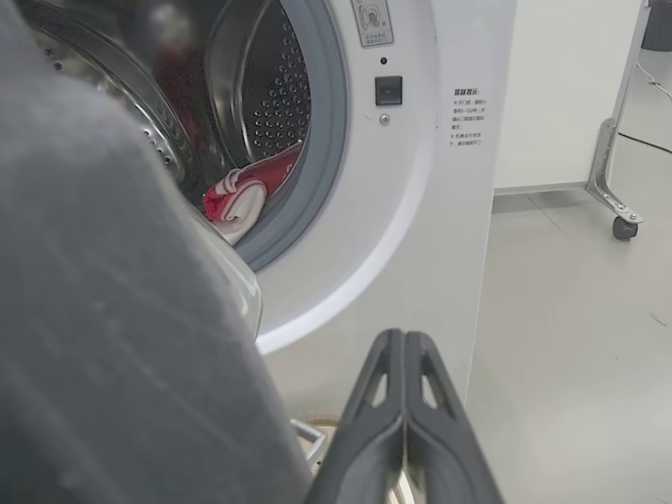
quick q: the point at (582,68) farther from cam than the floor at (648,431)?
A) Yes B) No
A
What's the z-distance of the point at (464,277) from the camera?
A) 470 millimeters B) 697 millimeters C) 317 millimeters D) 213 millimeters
A
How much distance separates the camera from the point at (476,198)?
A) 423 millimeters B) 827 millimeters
A
